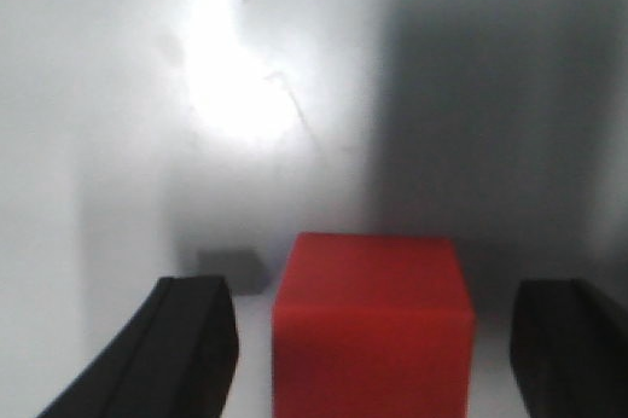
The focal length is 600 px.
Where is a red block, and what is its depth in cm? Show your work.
Location: (372, 314)
Edge pixels: (273, 352), (471, 352)
Size in the image = 471 - 273 = 198 px
Physical size ≈ 3.5 cm
Depth = focal length * physical size / size in the image = 600 * 3.5 / 198 = 10.6 cm
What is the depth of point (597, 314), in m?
0.10
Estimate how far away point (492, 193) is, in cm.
14.2
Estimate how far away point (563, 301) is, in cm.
10.5
